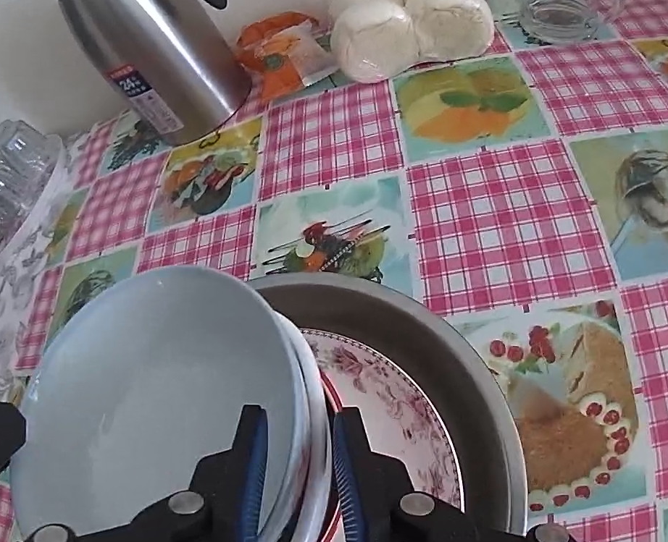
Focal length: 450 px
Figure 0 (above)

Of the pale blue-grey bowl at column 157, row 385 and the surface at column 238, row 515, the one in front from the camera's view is the surface at column 238, row 515.
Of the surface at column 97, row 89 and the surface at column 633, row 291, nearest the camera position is the surface at column 633, row 291.
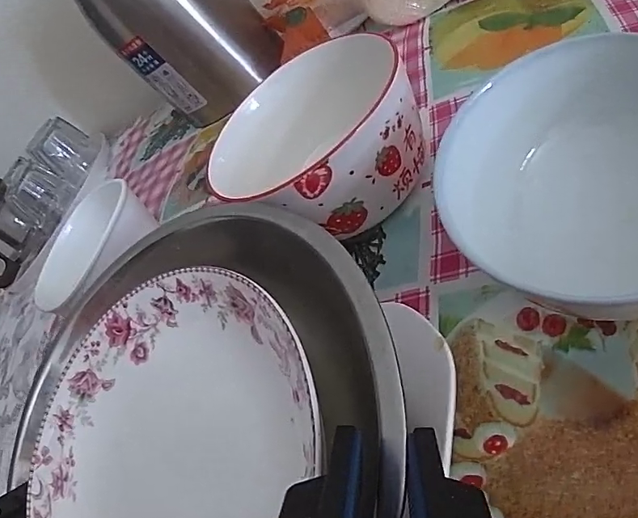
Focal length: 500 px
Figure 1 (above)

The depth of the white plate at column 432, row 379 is 151mm.
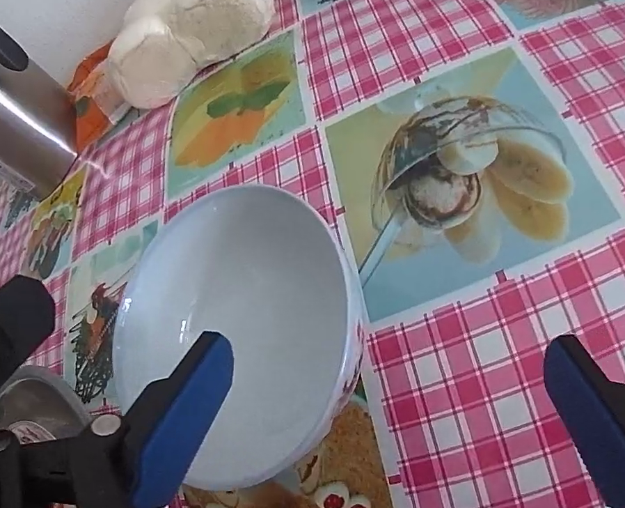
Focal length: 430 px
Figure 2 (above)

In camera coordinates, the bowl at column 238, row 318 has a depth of 182mm.
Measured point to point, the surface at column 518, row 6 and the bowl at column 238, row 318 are 229mm apart.
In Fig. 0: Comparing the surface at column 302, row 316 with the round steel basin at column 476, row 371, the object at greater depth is the surface at column 302, row 316.
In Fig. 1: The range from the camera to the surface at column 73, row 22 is 562mm.
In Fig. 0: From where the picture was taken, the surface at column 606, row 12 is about 346mm away.
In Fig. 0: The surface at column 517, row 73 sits 338mm from the camera.
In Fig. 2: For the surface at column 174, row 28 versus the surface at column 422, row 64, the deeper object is the surface at column 174, row 28.
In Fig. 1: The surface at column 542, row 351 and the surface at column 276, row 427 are 100mm apart.
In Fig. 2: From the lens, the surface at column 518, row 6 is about 199mm away.
